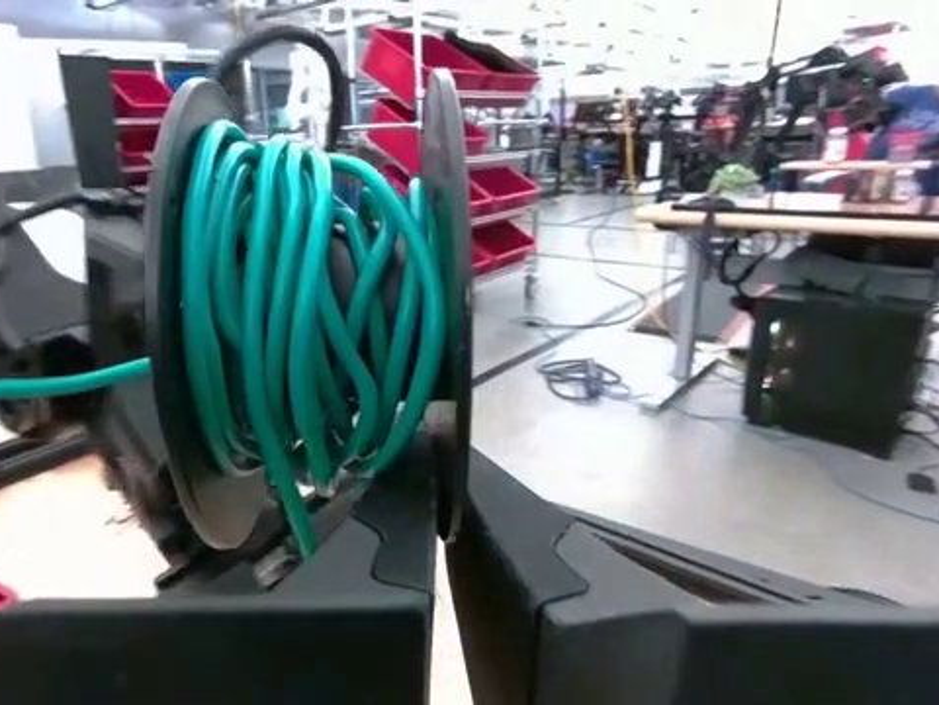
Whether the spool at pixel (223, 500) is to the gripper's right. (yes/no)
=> no
